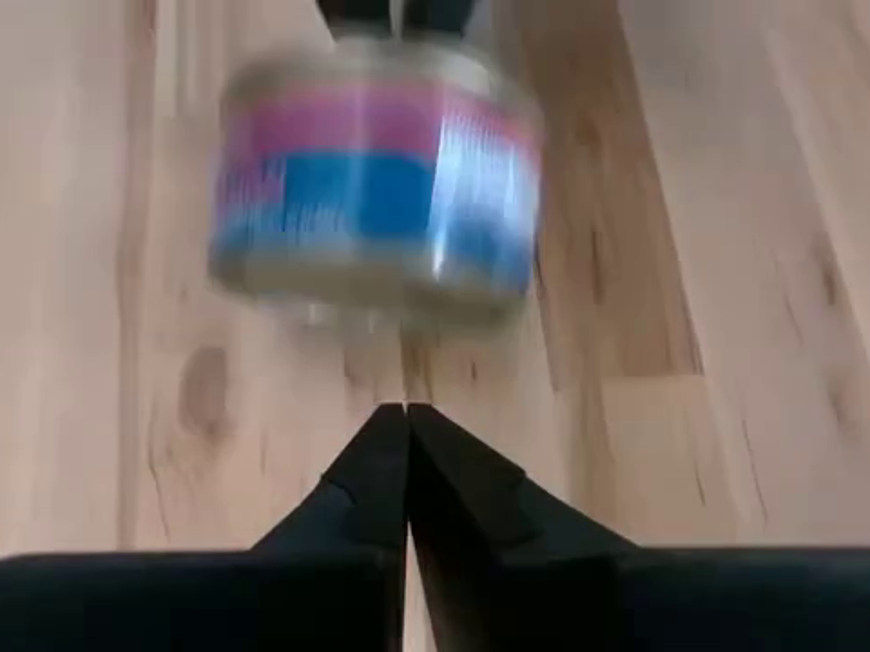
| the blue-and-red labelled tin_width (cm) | 7.1 |
